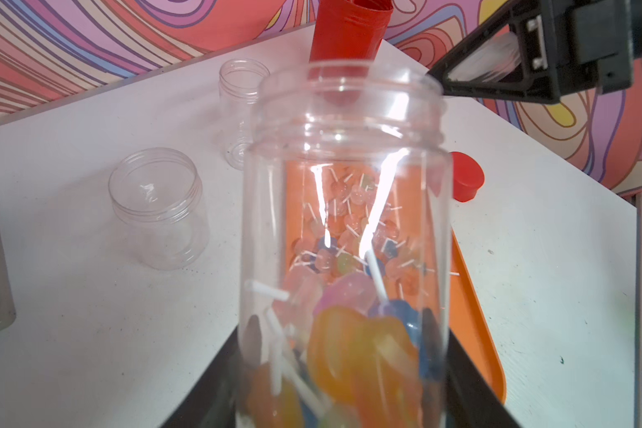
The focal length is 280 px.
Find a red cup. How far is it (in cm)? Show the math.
Pixel: (354, 12)
Endpoints: (317, 15), (386, 27)
Size in the image = sqrt((386 - 317)^2 + (27 - 15)^2) = 70 px
Actual size ≈ 10.0 cm
Distance = focal length * actual size / size in the image = 280 * 10.0 / 70 = 40.0 cm
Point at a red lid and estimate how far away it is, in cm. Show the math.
Pixel: (468, 173)
Endpoints: (467, 155), (469, 200)
Size in the image = sqrt((469 - 467)^2 + (200 - 155)^2) = 45 px
Actual size ≈ 6.6 cm
Distance = focal length * actual size / size in the image = 280 * 6.6 / 45 = 41.1 cm
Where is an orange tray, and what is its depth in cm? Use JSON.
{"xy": [468, 320], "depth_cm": 30.6}
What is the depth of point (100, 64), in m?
0.401
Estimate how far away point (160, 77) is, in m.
0.427
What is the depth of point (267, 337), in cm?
6.8
